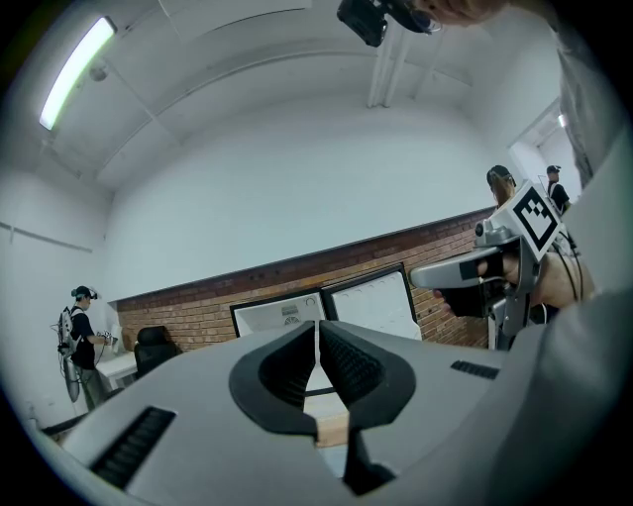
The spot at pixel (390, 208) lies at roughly 92cm from the camera.
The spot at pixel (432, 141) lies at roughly 103cm from the camera.
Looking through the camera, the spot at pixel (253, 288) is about 99cm away.
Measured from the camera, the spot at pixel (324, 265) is 101cm away.
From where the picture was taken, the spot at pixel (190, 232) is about 93cm away.
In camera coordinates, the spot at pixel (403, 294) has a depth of 59cm.
